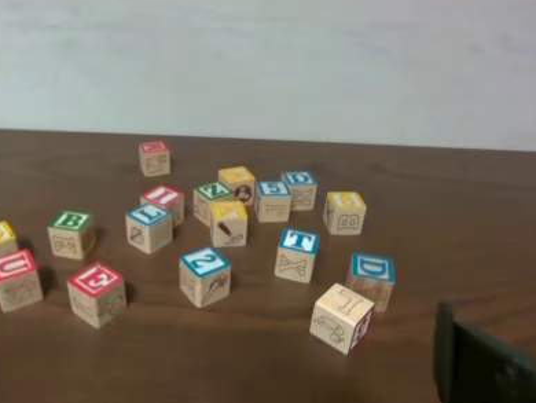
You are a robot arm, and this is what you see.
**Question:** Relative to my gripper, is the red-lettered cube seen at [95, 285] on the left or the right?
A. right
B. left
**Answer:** B. left

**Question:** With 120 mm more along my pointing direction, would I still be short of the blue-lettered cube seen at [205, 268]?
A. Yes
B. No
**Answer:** A. Yes

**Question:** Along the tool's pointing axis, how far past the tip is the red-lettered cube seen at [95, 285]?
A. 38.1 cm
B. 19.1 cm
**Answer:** B. 19.1 cm

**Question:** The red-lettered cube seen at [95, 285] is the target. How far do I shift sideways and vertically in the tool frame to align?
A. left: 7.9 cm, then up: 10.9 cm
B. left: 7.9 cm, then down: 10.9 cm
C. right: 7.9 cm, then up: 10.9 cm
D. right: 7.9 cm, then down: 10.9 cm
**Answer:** B. left: 7.9 cm, then down: 10.9 cm

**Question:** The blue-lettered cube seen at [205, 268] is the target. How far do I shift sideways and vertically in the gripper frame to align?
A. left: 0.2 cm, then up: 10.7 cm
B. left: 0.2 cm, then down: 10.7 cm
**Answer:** B. left: 0.2 cm, then down: 10.7 cm

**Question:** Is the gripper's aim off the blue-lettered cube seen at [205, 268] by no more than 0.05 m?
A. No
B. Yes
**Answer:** A. No

